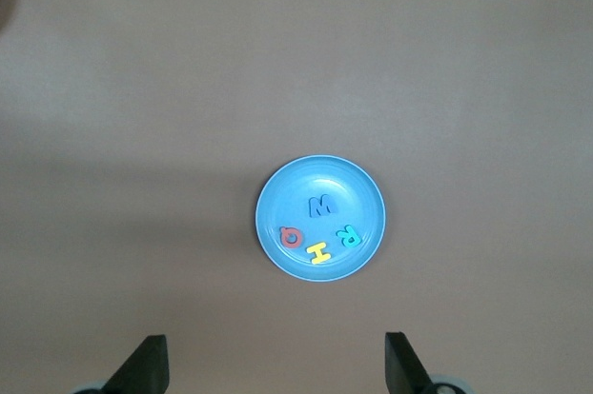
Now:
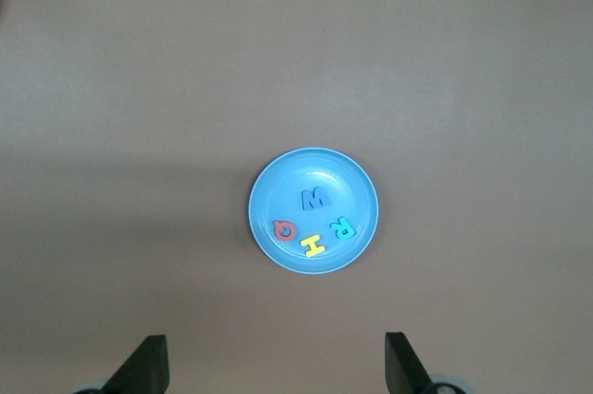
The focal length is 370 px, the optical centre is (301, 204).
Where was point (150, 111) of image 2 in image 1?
[159, 115]
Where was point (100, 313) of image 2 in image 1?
[102, 317]
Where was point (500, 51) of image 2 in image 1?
[508, 65]
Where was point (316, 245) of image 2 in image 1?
[322, 252]
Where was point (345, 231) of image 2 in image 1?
[351, 239]
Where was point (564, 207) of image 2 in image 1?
[568, 220]
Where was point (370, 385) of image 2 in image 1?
out of view
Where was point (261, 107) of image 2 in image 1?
[271, 113]
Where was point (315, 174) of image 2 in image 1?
[322, 182]
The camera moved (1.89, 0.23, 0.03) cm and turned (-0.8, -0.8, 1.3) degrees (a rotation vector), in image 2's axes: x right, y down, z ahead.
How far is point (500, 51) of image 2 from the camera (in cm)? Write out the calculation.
Match in image 1: (508, 65)
Lens distortion: small
Corrected for the turn = (508, 65) rotated by (0.8, 0.8, -1.3) degrees = (513, 53)
Disparity in x = 513 - 500 = 13 px
Pixels from centre = 513 - 301 = 212 px
Depth = (focal length · move right - pixels from centre · move ahead) / disparity = (370 · 1.89 - 212 · 0.03) / 13 = (699.3 - 6.36) / 13 = 692.94 / 13 = 53.3 cm
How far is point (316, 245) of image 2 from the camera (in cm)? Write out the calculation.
Match in image 1: (322, 252)
Lens distortion: small
Corrected for the turn = (322, 252) rotated by (0.8, 0.8, -1.3) degrees = (328, 246)
Disparity in x = 328 - 316 = 12 px
Pixels from centre = 328 - 301 = 27 px
Depth = (focal length · move right - pixels from centre · move ahead) / disparity = (370 · 1.89 - 27 · 0.03) / 12 = (699.3 - 0.81) / 12 = 698.49 / 12 = 58.2 cm
